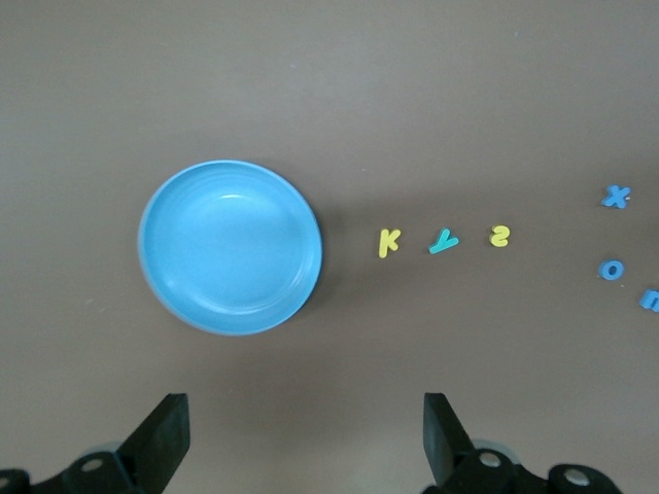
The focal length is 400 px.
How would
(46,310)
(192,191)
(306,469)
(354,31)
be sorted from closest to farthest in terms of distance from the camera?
(354,31)
(192,191)
(46,310)
(306,469)

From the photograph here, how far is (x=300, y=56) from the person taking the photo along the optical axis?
407 mm

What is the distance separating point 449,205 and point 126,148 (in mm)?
360

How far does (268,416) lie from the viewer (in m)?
0.519

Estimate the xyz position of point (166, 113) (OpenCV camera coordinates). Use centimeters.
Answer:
(-17.6, -14.6, 41.9)

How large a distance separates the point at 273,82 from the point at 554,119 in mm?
304

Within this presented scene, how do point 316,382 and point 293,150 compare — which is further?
point 316,382

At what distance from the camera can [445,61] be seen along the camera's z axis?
41.0cm

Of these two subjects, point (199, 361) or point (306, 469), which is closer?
point (199, 361)

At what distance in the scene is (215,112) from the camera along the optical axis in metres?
0.420

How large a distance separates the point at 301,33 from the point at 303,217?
0.187 metres

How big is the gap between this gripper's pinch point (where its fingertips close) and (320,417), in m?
0.389

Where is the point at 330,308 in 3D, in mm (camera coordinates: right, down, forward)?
(-3, 68, 480)

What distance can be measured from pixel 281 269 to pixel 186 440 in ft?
1.014

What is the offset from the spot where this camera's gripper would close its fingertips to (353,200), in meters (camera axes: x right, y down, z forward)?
(0.034, -0.120, 0.283)

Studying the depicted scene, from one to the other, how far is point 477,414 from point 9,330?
23.47 inches

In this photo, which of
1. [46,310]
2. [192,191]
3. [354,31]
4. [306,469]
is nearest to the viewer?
[354,31]

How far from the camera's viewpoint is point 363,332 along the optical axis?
0.490 metres

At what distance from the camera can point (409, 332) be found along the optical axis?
491 millimetres

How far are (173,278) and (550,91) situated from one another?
460 millimetres

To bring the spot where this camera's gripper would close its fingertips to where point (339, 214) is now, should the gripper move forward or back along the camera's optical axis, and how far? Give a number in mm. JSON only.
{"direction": "forward", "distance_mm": 286}

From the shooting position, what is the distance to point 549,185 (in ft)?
1.465

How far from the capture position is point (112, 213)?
445 millimetres

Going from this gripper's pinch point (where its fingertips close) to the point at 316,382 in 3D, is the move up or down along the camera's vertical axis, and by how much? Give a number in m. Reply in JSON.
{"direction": "down", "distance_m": 0.104}

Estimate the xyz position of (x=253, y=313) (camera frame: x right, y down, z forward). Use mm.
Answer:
(-92, 72, 466)

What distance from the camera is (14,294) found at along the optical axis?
46.8 cm

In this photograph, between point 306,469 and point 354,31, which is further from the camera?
point 306,469
